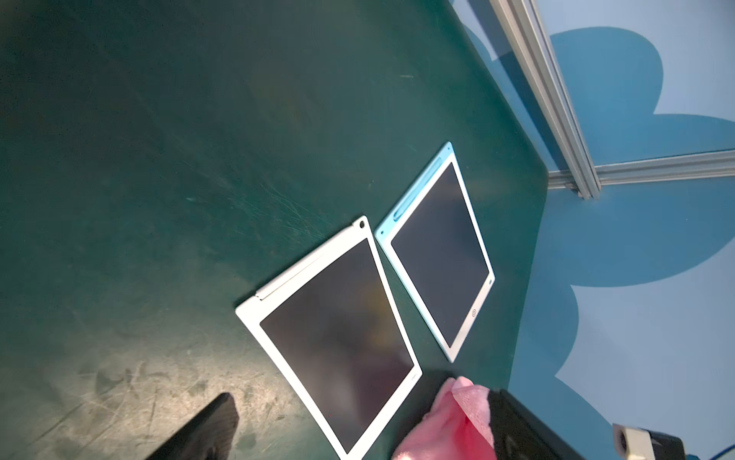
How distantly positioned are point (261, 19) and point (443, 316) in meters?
0.400

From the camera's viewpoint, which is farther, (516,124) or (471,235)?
(516,124)

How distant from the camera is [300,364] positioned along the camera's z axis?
0.252 m

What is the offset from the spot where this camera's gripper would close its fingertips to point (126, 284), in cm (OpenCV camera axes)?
(-15.7, -2.3, 7.3)

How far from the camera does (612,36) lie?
0.367 meters

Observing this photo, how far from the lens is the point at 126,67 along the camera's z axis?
0.527 ft

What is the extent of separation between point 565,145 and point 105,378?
0.685m

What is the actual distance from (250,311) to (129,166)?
0.127m

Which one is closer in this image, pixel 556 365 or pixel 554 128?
pixel 554 128

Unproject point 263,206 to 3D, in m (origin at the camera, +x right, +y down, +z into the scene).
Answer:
(-0.086, -0.025, 0.219)

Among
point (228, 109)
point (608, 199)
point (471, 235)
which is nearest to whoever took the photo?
point (228, 109)

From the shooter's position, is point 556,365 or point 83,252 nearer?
point 83,252

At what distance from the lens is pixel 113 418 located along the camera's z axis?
17.0cm

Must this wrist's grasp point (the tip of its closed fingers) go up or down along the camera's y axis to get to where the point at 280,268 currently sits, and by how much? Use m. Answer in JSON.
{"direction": "up", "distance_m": 0.025}

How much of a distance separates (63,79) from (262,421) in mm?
270

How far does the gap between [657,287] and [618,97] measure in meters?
0.370

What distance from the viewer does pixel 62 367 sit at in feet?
0.501

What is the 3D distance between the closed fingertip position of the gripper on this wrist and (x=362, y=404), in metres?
0.256

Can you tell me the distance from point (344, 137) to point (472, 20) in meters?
0.282

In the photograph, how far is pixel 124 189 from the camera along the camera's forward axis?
0.165 m

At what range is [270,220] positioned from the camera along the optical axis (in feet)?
0.736

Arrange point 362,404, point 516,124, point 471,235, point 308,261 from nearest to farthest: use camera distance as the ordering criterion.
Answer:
point 308,261 < point 362,404 < point 471,235 < point 516,124

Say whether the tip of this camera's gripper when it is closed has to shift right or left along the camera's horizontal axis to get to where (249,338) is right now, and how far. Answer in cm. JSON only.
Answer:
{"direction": "left", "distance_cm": 9.8}

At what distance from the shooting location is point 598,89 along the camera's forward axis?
440mm

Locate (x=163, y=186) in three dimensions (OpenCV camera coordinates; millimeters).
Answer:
(-138, -34, 177)

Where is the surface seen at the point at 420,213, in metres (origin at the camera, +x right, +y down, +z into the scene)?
(0.077, -0.031, 0.347)

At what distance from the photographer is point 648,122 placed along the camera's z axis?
46.9 centimetres
